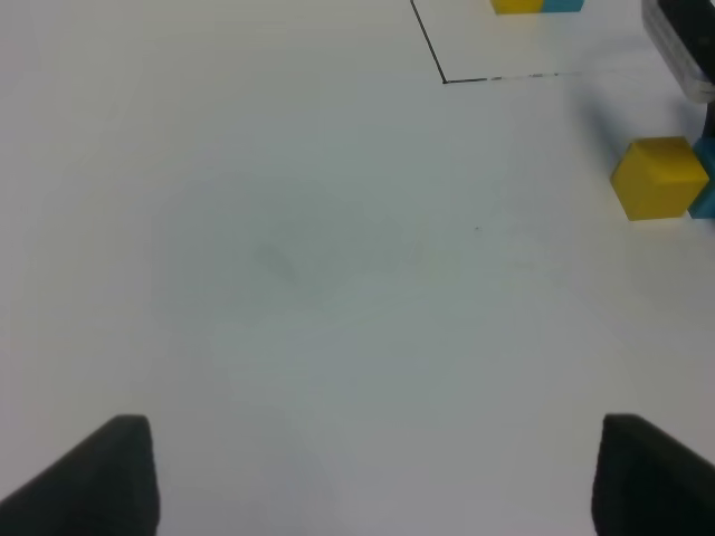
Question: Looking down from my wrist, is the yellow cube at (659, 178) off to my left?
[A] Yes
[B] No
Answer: [B]

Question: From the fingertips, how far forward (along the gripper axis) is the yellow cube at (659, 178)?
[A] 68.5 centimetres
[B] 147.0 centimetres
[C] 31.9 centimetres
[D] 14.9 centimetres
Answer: [C]

